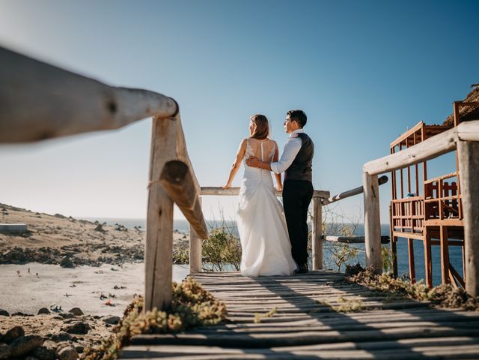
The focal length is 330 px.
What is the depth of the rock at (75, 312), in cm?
803.9
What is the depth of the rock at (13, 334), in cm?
505.5
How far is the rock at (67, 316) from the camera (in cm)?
763.3
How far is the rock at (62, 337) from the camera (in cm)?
585.9
